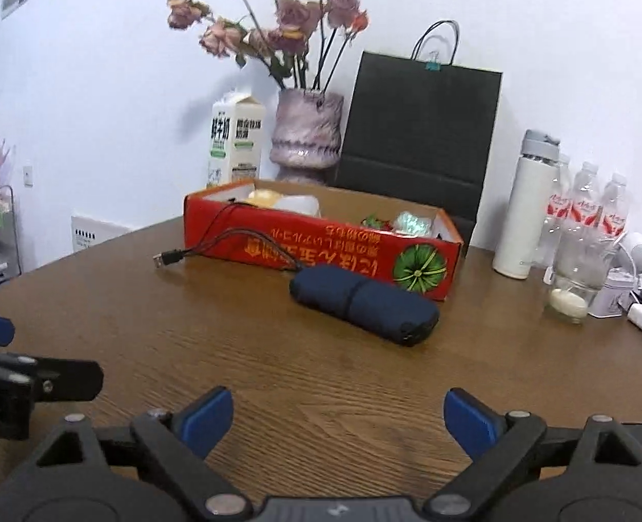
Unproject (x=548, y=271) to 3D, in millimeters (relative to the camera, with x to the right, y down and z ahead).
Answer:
(378, 10, 557)

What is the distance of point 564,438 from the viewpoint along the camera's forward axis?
73 millimetres

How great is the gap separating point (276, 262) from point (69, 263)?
0.265m

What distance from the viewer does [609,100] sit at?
537 millimetres

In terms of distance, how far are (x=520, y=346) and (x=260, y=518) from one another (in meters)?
0.362

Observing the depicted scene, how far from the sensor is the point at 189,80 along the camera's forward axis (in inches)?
34.02

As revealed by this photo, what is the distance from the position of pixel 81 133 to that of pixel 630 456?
140.0cm

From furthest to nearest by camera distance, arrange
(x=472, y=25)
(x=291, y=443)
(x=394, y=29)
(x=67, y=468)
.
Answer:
(x=394, y=29), (x=472, y=25), (x=291, y=443), (x=67, y=468)

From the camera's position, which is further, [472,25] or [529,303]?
[472,25]

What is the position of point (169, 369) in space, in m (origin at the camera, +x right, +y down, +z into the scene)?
(-0.109, 0.075, 0.249)

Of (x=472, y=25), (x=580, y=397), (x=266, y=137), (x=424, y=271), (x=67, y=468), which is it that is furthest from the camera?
(x=266, y=137)

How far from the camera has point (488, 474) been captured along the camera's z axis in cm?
5.9

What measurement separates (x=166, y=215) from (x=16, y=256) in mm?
1100

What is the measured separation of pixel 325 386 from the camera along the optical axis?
0.833 feet

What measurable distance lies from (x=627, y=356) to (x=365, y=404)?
0.358 metres

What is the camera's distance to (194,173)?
0.923 meters

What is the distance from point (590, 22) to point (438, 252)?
630mm

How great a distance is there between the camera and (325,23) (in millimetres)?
558

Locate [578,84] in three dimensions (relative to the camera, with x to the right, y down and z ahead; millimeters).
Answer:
(483, -358, 556)

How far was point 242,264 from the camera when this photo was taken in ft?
1.482

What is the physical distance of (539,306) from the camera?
0.452 metres

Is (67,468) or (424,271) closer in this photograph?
(67,468)

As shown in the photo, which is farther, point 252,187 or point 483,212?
point 483,212
